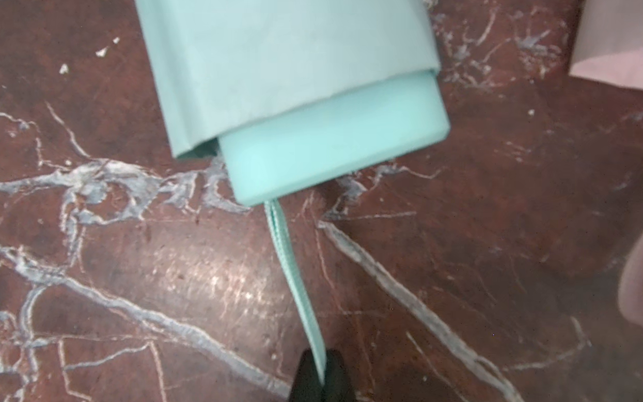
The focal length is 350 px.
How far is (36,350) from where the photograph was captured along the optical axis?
127mm

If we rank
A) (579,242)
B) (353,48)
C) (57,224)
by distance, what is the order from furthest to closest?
1. (57,224)
2. (579,242)
3. (353,48)

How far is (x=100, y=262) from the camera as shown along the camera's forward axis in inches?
4.80

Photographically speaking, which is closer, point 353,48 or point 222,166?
point 353,48

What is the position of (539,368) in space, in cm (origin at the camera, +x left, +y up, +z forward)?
(-6.4, -4.5, 10.7)

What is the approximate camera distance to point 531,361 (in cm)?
10.7

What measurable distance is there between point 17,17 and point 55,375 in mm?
120

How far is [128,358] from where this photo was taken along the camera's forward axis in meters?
0.123

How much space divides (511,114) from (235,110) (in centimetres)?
8.1

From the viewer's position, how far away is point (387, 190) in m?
0.108

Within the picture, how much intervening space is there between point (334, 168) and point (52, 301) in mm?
118

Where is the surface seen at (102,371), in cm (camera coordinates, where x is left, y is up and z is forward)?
(7.6, -5.4, 12.5)

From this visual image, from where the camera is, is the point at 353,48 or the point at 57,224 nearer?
the point at 353,48

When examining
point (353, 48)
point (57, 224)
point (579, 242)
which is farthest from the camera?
point (57, 224)

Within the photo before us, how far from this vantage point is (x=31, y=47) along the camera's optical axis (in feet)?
0.392

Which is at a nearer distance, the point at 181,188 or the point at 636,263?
the point at 636,263

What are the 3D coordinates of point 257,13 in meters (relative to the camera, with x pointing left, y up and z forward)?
(0.013, 0.035, 0.067)

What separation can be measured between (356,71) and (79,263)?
11.6cm

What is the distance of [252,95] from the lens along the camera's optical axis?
6.8cm

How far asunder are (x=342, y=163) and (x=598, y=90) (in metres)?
0.084

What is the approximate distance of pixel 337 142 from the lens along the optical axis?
7.0 cm

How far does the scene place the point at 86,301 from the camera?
0.124 m

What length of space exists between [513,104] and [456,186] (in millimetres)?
28
